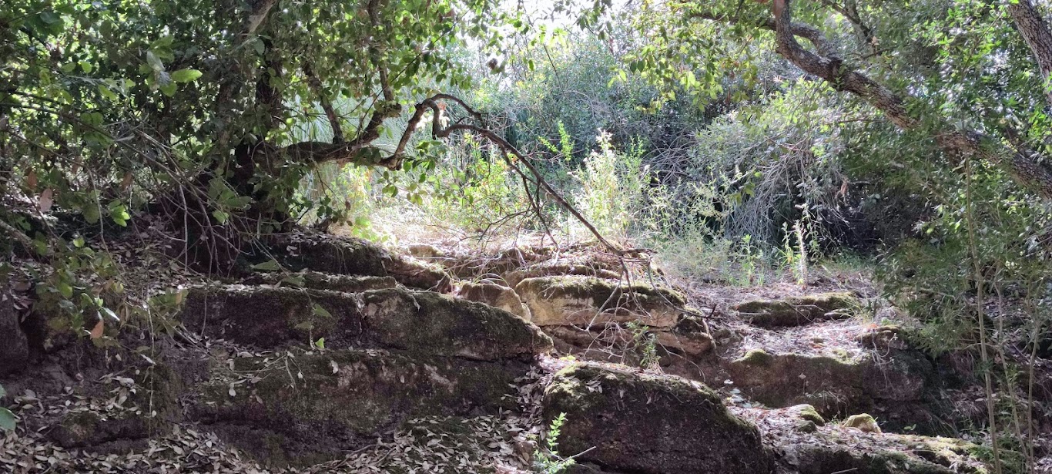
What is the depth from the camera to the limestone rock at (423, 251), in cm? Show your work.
Edge pixels: (409, 252), (443, 252)
Real size parallel to the image plane ≈ 28.1 cm
Size in the image = 443 - 409 = 34 px
Focal length ≈ 730 px
Distance = focal length · real size / size in the image = 730 · 28.1 / 34 = 603.3 cm
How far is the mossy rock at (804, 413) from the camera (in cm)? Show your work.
Edge pixels: (788, 407), (825, 423)
Real size parallel to the image plane ≈ 25.0 cm
Size in the image = √((825 - 788)² + (423 - 407)²) = 40 px
Distance = focal length · real size / size in the image = 730 · 25.0 / 40 = 456.2 cm
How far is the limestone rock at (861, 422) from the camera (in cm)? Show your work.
Edge pixels: (841, 422), (881, 431)
Real size parallel to the image plane ≈ 26.8 cm
Size in the image = √((881 - 841)² + (431 - 422)²) = 41 px
Distance = focal length · real size / size in the image = 730 · 26.8 / 41 = 477.2 cm
